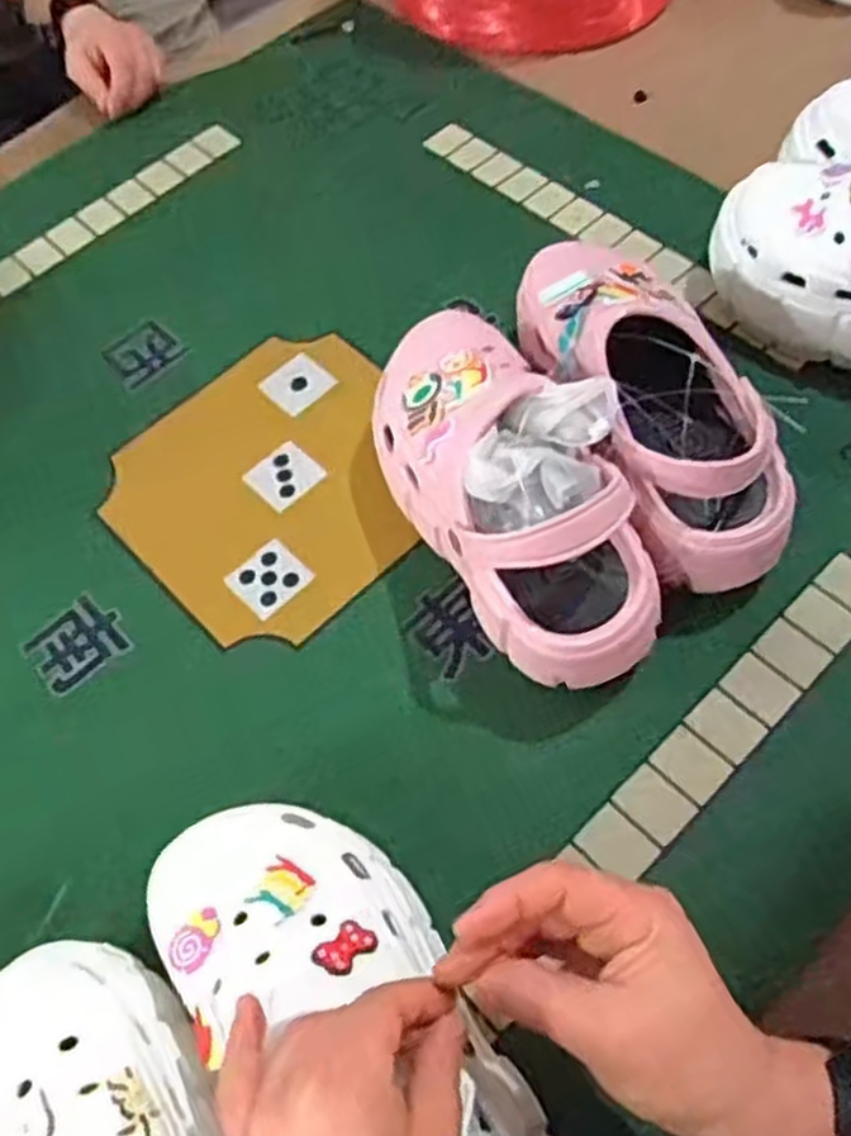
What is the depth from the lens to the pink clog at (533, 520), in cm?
57.1
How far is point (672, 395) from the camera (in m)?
0.542
